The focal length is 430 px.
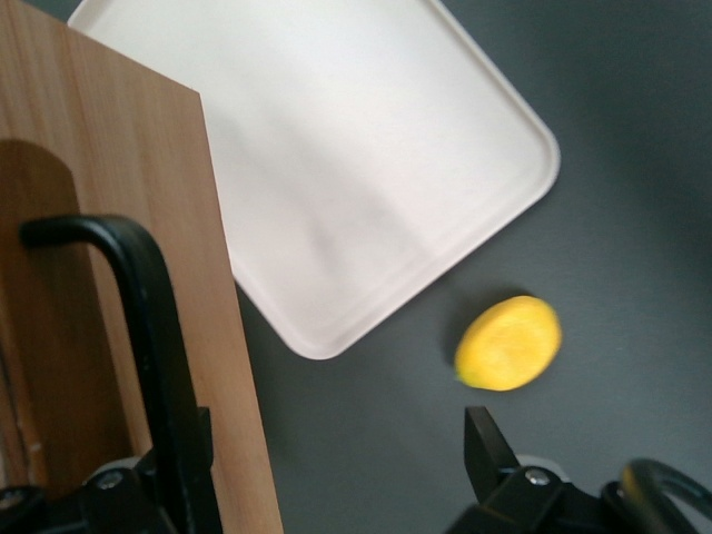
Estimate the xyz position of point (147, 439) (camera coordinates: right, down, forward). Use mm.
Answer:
(-75, 61, 149)

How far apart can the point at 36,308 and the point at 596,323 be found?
0.35m

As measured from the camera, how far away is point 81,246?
0.14m

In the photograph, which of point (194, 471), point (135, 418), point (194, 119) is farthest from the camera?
point (194, 119)

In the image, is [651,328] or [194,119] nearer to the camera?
[194,119]

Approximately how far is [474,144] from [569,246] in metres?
0.11

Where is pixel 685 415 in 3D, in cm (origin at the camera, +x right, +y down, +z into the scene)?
(25.2, 11.5, 33.0)

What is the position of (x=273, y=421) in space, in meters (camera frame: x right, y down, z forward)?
(-0.083, 0.146, 0.405)

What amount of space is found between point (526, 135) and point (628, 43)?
3.59 inches

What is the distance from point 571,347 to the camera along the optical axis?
34.1 cm

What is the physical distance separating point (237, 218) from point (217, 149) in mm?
63

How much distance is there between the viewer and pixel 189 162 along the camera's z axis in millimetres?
213

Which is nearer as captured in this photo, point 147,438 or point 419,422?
point 147,438

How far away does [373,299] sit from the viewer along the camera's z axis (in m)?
0.37

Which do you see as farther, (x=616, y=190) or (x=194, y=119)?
(x=616, y=190)

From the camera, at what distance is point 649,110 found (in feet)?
1.01

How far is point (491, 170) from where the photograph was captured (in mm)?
334

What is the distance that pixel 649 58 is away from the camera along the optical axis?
0.30 metres

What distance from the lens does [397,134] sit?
1.128 feet

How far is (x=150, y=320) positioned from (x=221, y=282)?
0.11 m

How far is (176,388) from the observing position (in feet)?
0.36

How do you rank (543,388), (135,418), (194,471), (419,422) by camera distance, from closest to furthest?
(194,471), (135,418), (543,388), (419,422)

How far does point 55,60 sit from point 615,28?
345 mm
